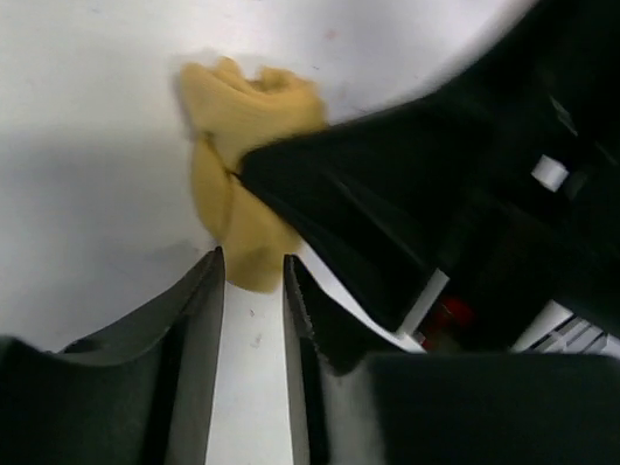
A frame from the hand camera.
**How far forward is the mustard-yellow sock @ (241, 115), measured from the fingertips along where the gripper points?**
3 cm.

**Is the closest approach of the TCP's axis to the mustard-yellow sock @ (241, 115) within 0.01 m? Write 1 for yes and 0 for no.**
0

